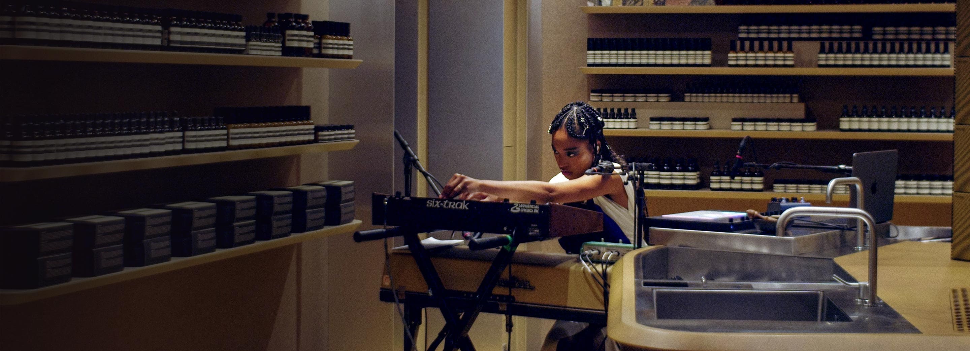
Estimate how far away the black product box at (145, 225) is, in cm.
256.1
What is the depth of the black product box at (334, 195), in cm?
339.6
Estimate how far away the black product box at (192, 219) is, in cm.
273.2
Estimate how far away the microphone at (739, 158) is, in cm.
391.0
